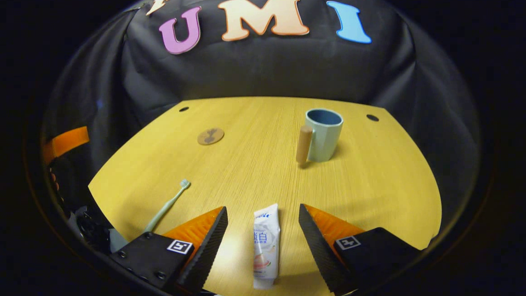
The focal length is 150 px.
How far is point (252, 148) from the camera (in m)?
0.34
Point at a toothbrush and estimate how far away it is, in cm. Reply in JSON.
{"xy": [166, 206], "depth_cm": 21.2}
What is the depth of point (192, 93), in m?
0.70
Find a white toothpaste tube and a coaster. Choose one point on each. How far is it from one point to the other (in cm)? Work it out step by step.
White toothpaste tube: pixel (266, 244), depth ≈ 14.2 cm
Coaster: pixel (210, 135), depth ≈ 40.7 cm
Difference across the image ≈ 23.3 cm
Depth difference = 40.7 − 14.2 = 26.5 cm
Straight-line distance = √(difference across the image² + depth difference²) = √(23.3² + 26.5²) = 35.3 cm
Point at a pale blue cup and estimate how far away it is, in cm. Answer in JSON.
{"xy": [323, 134], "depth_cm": 24.8}
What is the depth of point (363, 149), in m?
0.31
